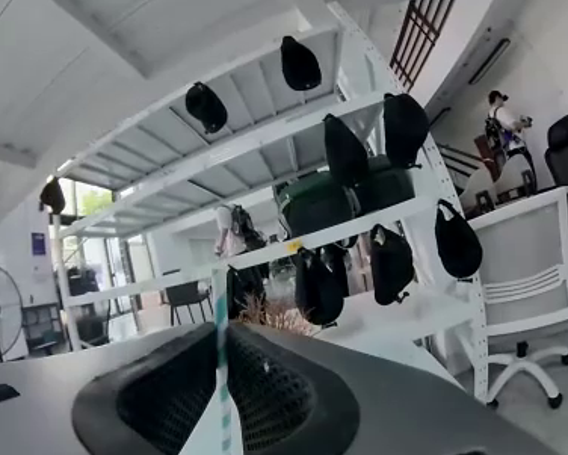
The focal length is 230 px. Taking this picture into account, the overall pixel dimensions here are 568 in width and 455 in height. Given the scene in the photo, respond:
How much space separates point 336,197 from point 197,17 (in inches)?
71.62

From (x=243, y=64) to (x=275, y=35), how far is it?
1066 millimetres

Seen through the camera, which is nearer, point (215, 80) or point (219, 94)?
point (215, 80)

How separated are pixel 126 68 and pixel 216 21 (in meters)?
0.875

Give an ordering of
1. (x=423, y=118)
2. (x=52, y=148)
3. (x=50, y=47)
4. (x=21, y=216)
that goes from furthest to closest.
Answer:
(x=21, y=216) → (x=52, y=148) → (x=50, y=47) → (x=423, y=118)

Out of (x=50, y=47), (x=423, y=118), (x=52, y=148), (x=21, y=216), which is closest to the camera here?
(x=423, y=118)

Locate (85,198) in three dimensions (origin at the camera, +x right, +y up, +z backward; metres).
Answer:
(-4.476, 0.627, -3.898)

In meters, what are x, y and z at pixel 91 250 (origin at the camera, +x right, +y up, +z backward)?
(-4.212, -0.585, -3.895)

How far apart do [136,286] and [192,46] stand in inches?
75.47

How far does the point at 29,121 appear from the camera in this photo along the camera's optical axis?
1.261 m

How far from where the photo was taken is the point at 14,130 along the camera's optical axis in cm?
120.9

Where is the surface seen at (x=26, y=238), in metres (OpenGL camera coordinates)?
(-4.688, -0.294, -2.530)

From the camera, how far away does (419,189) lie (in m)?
0.988

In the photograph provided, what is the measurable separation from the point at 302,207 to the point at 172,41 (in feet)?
6.103

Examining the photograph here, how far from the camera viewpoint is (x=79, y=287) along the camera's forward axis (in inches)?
132.05

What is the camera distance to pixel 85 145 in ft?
5.573

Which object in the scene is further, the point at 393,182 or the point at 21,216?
the point at 21,216

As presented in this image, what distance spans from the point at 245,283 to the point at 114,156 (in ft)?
3.895

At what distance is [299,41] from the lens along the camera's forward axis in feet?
2.866

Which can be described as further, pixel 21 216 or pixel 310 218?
pixel 21 216

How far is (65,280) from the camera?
966 mm

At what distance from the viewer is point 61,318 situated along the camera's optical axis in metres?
2.753

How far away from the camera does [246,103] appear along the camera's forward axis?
1.240 m
